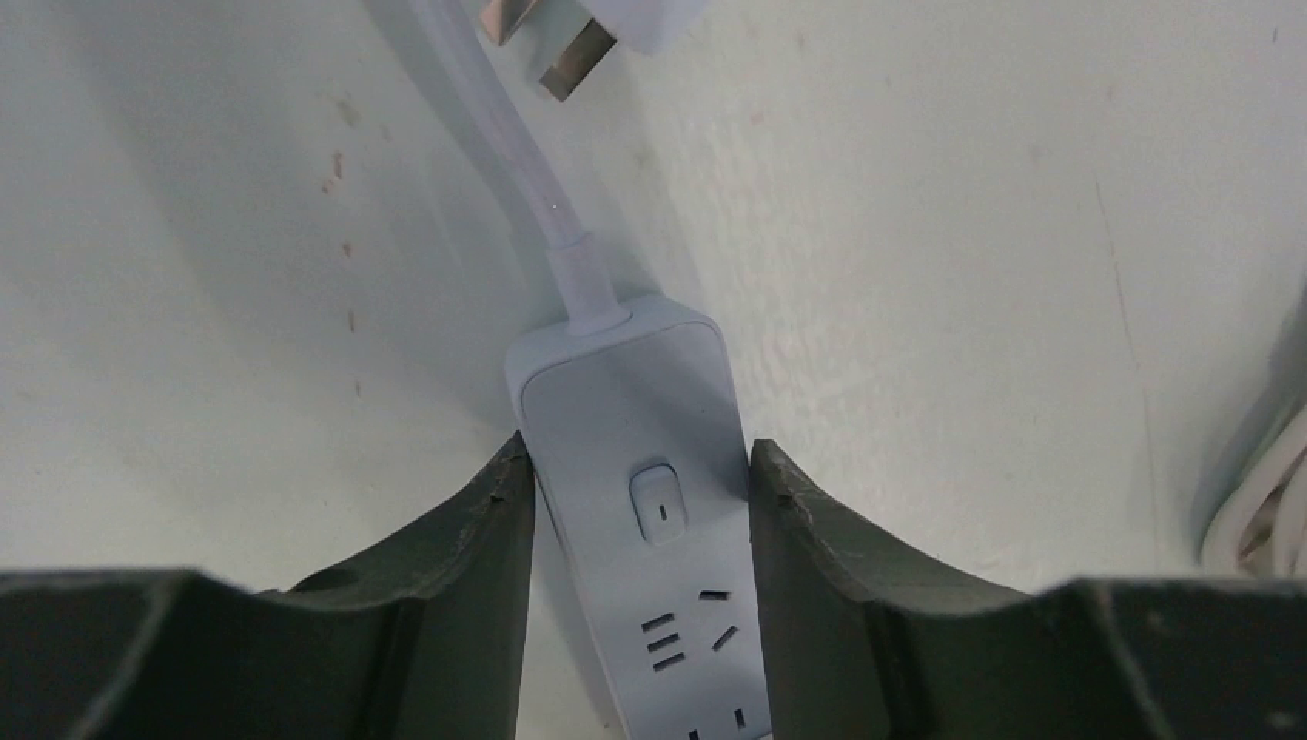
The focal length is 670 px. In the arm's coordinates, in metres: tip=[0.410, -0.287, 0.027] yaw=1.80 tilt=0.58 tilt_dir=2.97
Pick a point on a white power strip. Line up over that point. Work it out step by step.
White power strip: at (623, 392)
Where the gripper would land: (651, 455)
Gap right in the picture ≈ -0.008 m
Gap up in the picture ≈ 0.019 m
Picture right, in the arm's axes = (cos(yaw), sin(yaw)) = (cos(1.80), sin(1.80)) = (-0.227, 0.974)
Picture up, in the arm's axes = (-sin(yaw), cos(yaw)) = (-0.974, -0.227)
Move = gap right × picture right + gap up × picture up = -0.008 × (-0.227, 0.974) + 0.019 × (-0.974, -0.227) = (-0.017, -0.012) m
Goal = tip + move = (0.410, -0.287) + (-0.017, -0.012) = (0.393, -0.299) m
Distance to move = √((-0.017)² + (-0.012)²) = 0.021 m
Lined up before moving (within 0.02 m)? 0.021 ≥ 0.02, so no
